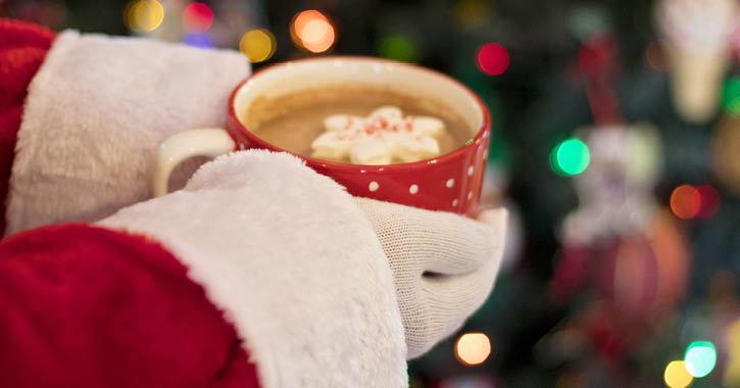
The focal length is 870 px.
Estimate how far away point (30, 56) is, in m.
0.394
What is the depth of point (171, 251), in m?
0.272
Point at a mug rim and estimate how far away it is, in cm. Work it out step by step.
Position in the image: (352, 165)
Opposite edges: (228, 110), (489, 127)
Size in pixels = √((489 − 228)² + (127 − 110)²) = 262 px
Physical size ≈ 11.0 cm
Distance from the camera = focal length × physical size / size in pixels = 870 × 11.0 / 262 = 36.5 cm
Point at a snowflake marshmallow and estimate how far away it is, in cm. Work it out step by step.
Position in the image: (379, 137)
Opposite edges: (311, 143), (443, 132)
Size in pixels = √((443 − 311)² + (143 − 132)²) = 132 px
Physical size ≈ 6.1 cm
Distance from the camera = focal length × physical size / size in pixels = 870 × 6.1 / 132 = 40.2 cm
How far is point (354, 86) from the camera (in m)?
0.451
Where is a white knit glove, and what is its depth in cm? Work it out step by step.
Position in the image: (438, 265)
Opposite edges: (428, 210), (448, 333)
Size in pixels = √((448 − 428)² + (333 − 210)²) = 125 px
Physical size ≈ 5.1 cm
Distance from the camera = focal length × physical size / size in pixels = 870 × 5.1 / 125 = 35.5 cm
